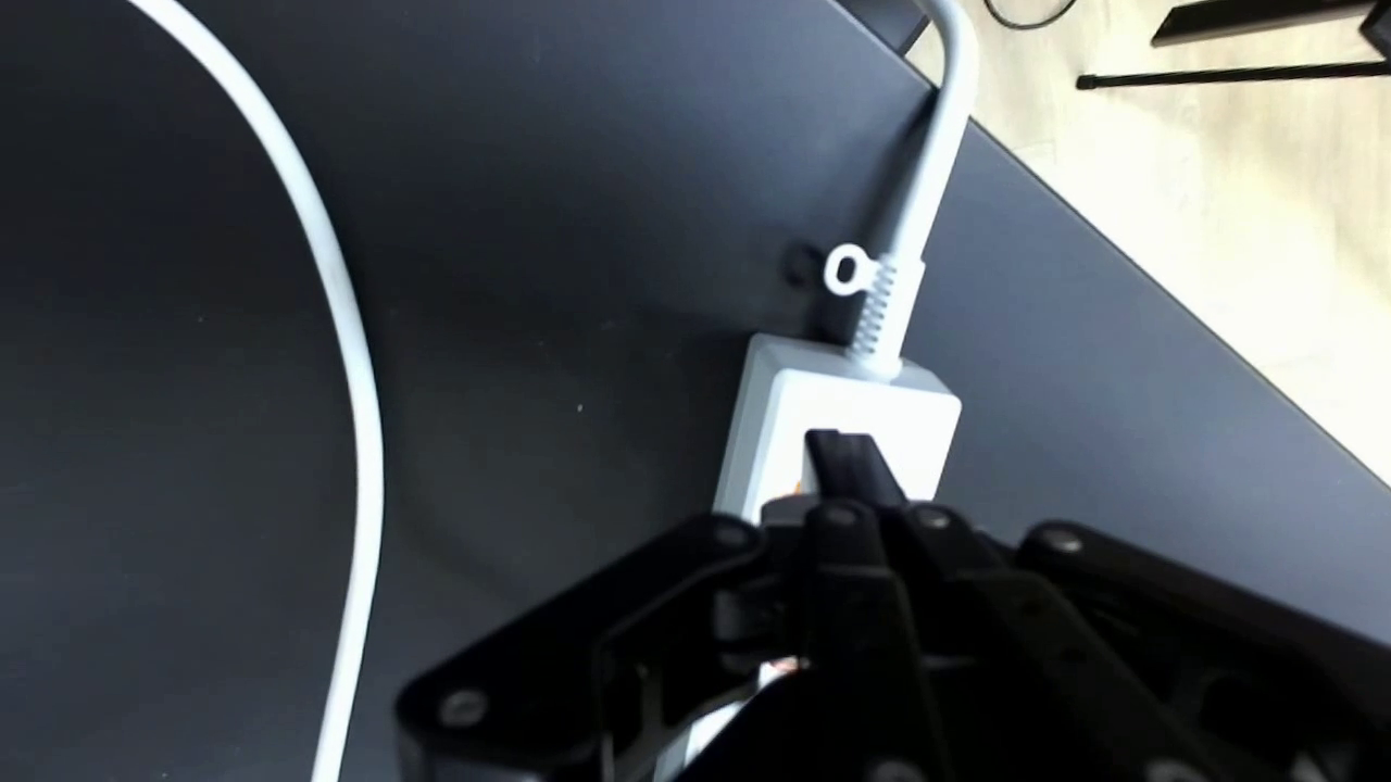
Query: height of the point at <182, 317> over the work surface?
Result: It's 0.0 cm up.
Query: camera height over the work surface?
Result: It's 22.1 cm up.
